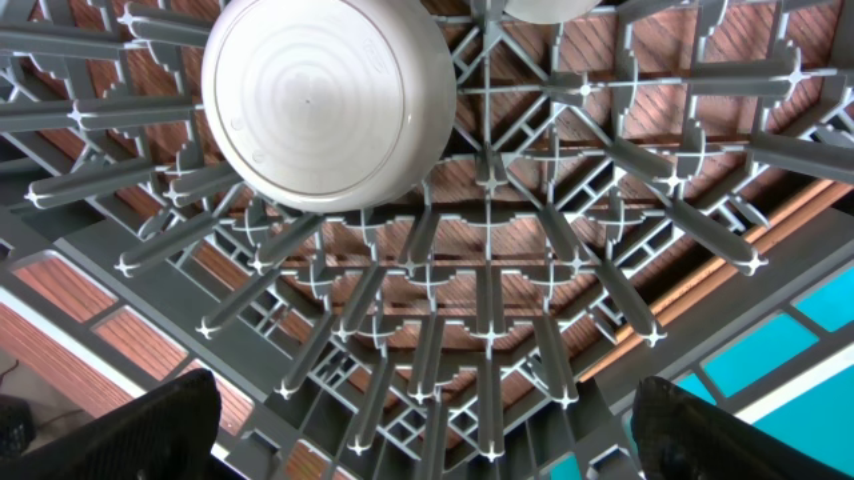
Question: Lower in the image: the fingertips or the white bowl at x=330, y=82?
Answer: the fingertips

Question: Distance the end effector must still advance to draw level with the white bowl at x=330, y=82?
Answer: 113 millimeters

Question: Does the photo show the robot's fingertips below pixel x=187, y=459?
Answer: no

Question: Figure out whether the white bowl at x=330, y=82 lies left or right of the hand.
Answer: left

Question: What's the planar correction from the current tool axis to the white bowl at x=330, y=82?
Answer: 39 millimeters left and 53 millimeters up

